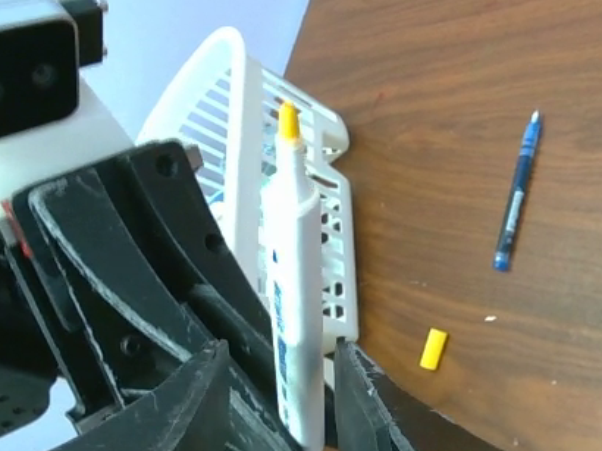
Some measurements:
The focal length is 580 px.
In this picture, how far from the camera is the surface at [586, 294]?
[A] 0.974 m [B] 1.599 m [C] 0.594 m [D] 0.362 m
D
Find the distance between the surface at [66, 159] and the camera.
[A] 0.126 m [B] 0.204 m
B
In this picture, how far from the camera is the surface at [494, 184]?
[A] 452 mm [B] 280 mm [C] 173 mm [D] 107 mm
A
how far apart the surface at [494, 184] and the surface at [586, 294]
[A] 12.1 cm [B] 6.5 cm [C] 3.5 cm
A
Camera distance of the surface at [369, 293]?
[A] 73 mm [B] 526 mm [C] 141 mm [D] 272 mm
B
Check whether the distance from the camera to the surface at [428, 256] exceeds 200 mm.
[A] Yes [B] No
A
